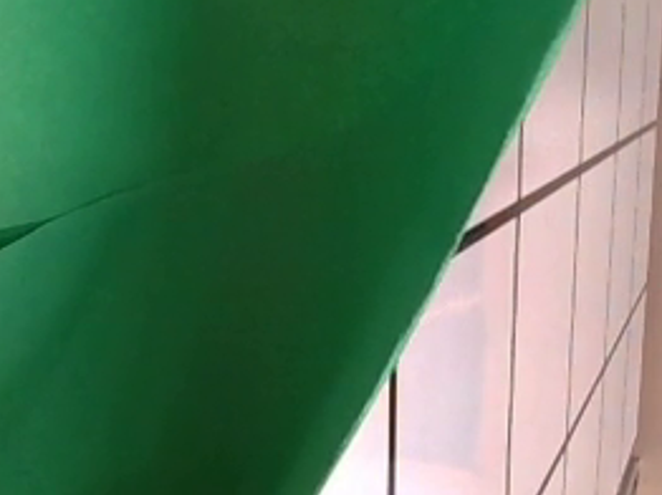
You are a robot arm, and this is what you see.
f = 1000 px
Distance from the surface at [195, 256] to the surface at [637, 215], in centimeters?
49.6 cm
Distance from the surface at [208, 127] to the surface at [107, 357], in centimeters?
2.3 cm
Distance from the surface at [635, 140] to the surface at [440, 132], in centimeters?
44.8 cm
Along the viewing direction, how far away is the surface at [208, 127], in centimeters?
9.1 cm
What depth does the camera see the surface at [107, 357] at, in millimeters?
88 mm
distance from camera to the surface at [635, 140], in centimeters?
51.4 cm
